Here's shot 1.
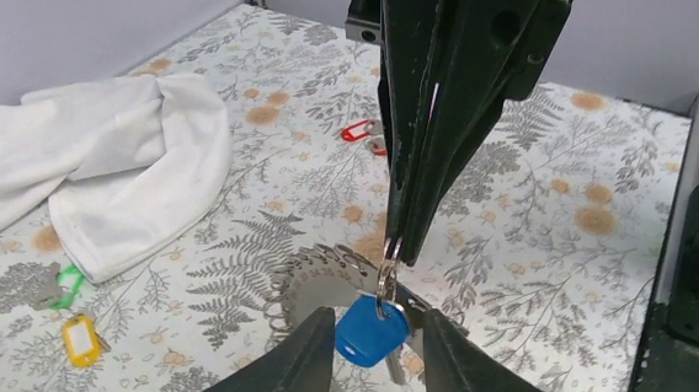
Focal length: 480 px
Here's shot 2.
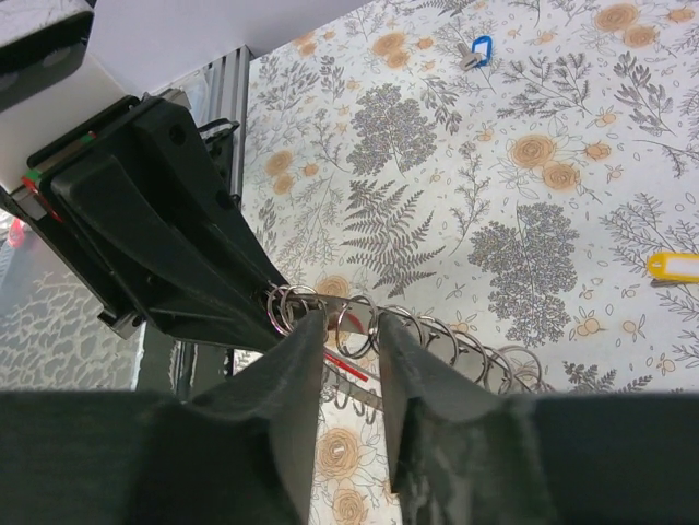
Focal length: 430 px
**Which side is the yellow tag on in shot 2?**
Right.

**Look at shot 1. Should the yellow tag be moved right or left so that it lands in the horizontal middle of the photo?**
Right.

